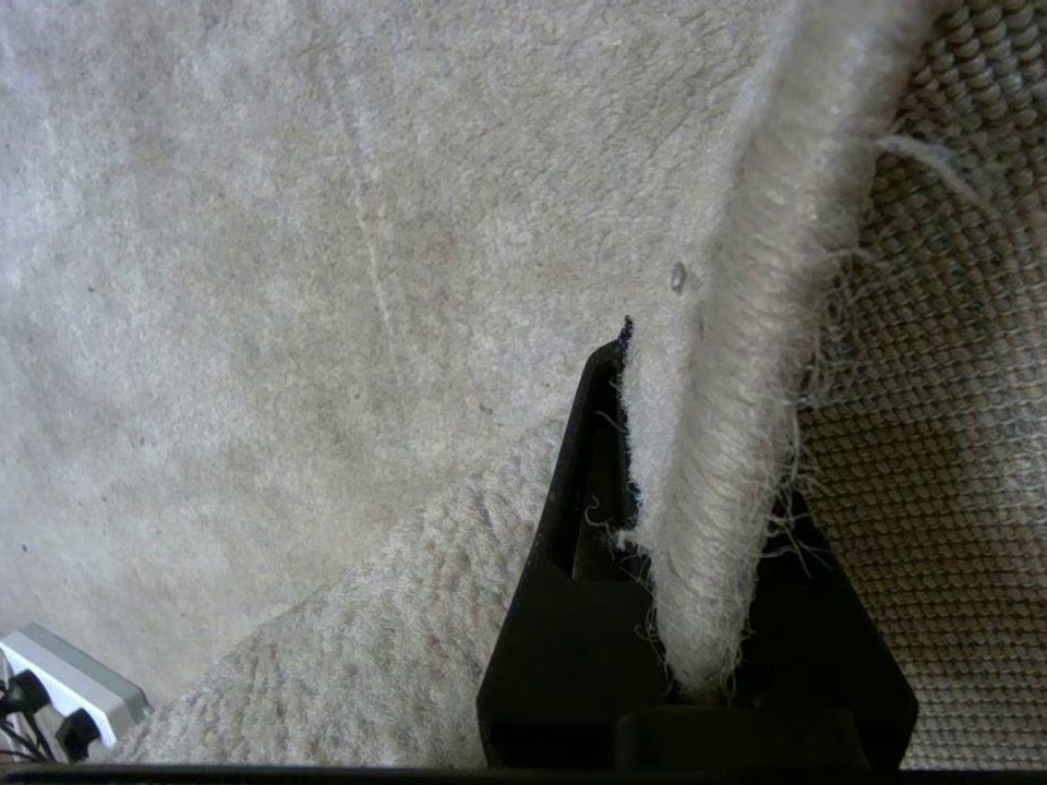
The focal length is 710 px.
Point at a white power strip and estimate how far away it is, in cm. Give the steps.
Position in the image: (86, 688)
Opposite edges: (52, 708), (89, 656)
Size in pixels = √((89 − 52)² + (708 − 656)²) = 64 px
Physical size ≈ 6.1 cm
Distance = focal length × physical size ÷ size in pixels = 710 × 6.1 ÷ 64 = 67.7 cm
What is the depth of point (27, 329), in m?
0.500
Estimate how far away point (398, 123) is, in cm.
26.1
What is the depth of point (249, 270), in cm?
34.1
